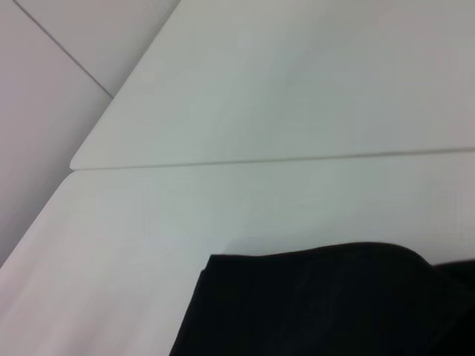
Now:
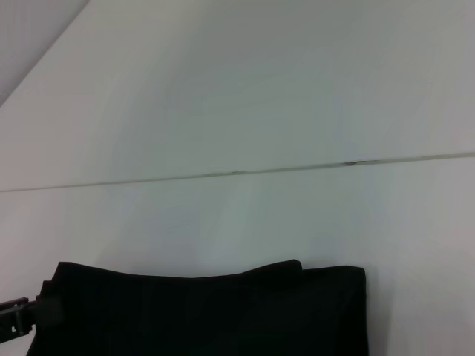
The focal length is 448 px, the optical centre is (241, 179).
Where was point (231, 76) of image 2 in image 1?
[370, 46]
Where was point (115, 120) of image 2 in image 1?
[241, 97]
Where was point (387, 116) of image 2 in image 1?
out of view
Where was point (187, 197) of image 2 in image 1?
[331, 181]
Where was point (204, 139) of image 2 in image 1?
[344, 117]
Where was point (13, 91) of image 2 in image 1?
[134, 68]
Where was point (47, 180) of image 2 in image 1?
[178, 158]
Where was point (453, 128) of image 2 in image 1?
out of view
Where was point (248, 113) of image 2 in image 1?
[395, 87]
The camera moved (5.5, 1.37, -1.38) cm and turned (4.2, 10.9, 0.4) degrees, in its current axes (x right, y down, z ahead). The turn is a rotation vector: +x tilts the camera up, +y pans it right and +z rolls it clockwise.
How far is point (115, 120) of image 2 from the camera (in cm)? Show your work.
Match in image 1: (241, 97)
Lens distortion: small
With the camera's turn undone = (241, 97) rotated by (-4.2, -10.9, -0.4) degrees = (155, 130)
Disparity in x = 155 - 115 = 40 px
Pixels from centre = 155 - 241 = -86 px
Depth = (focal length * move right - pixels from centre * move ahead) / disparity = (448 * 5.5 - (-86) * (-1.38)) / 40 = (2464 - 118.68) / 40 = 2345.32 / 40 = 58.6 cm
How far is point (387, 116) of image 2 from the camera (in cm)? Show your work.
Match in image 1: out of view, so can't triangulate
Estimated depth ~ 37.7 cm
